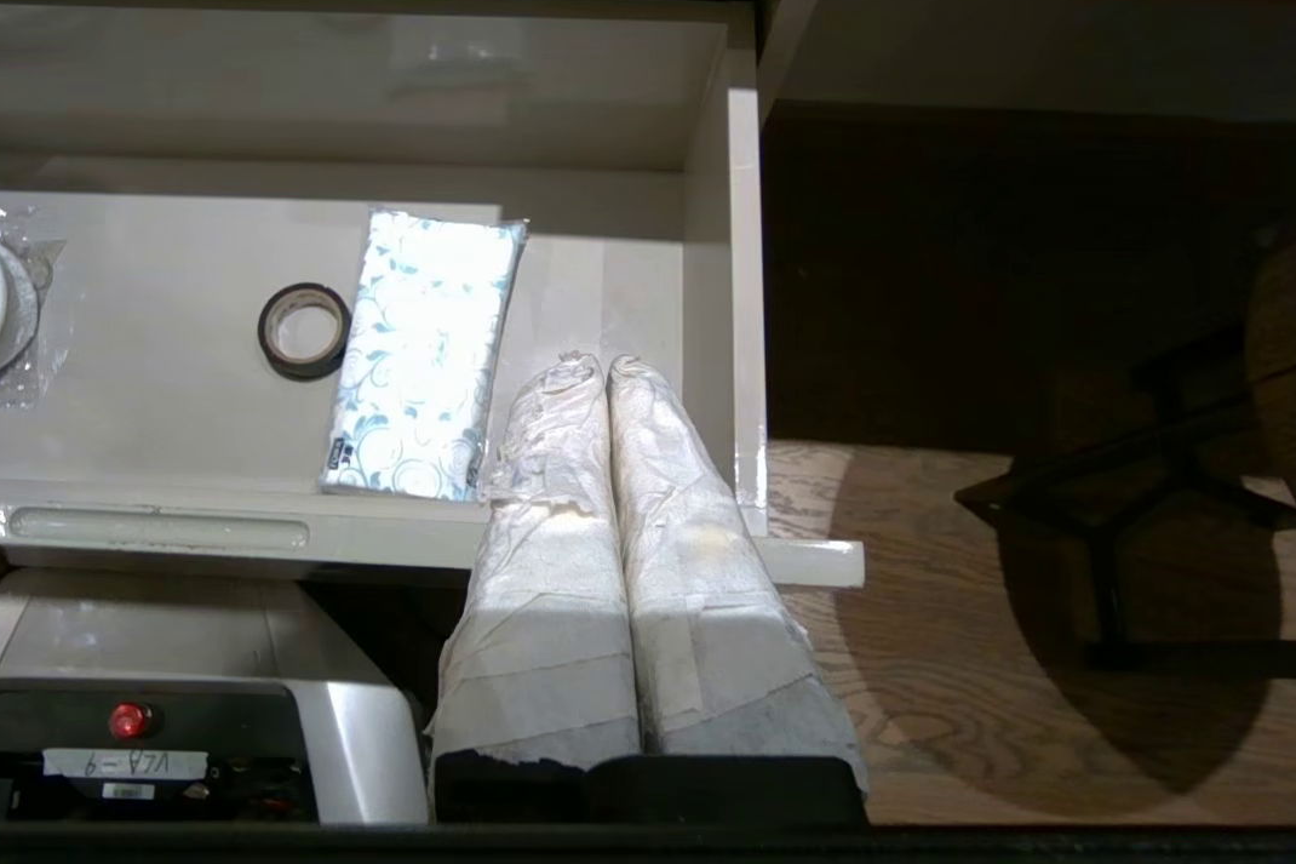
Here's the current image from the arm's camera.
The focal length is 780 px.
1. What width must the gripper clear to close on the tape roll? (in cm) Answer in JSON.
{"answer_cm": 6.3}
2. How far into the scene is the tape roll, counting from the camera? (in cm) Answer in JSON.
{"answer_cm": 54.8}
